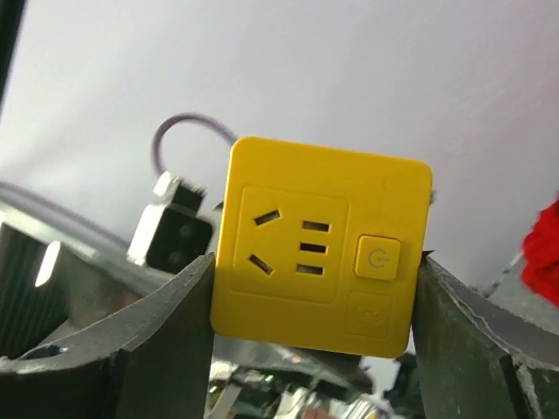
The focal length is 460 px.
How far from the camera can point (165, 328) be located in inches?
3.70

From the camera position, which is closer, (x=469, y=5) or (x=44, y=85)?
(x=469, y=5)

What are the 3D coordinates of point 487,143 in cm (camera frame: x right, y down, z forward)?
(34.8, -11.2, 74.2)

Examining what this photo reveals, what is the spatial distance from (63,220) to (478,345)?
974 millimetres

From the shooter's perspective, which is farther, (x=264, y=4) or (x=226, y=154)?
(x=226, y=154)

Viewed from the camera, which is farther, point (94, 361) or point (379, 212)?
point (379, 212)

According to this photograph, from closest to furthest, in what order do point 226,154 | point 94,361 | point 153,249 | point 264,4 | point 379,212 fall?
point 94,361 < point 379,212 < point 153,249 < point 264,4 < point 226,154

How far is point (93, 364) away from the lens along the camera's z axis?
0.067 m

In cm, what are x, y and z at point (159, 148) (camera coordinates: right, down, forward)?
(-21.7, -11.2, 86.3)

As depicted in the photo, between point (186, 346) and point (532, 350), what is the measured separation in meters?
0.073

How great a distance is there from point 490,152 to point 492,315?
2.414 feet

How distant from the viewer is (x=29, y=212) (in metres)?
0.929

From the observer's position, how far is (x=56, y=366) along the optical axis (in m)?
0.063

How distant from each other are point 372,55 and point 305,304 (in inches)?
26.92

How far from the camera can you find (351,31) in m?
0.730

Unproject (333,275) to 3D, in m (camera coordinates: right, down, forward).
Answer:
(0.015, 0.018, 0.125)

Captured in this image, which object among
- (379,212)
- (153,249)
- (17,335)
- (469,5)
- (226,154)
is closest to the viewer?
(379,212)

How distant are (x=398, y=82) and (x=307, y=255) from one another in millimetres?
681

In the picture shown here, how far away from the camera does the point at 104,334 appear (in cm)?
8.6

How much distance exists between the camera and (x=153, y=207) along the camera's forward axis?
0.305 meters

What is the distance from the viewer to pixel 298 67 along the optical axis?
2.512ft

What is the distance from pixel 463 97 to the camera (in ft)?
2.386

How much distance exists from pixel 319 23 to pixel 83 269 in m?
0.632
